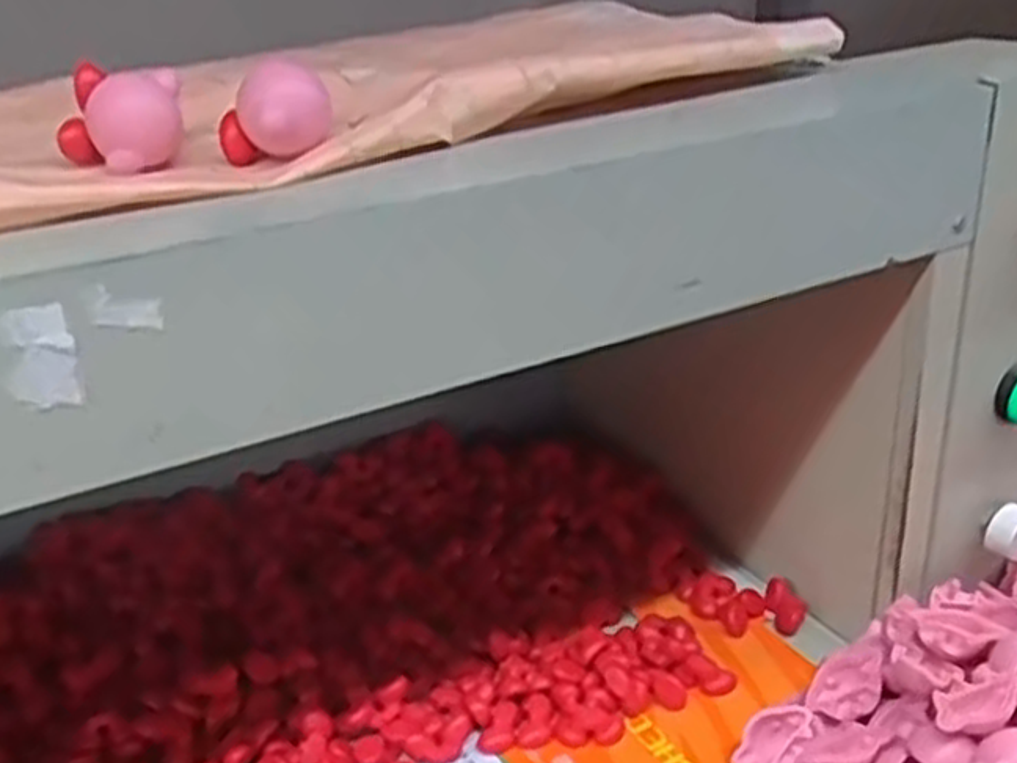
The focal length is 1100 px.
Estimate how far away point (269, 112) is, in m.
0.332
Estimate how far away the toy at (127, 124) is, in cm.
34.5
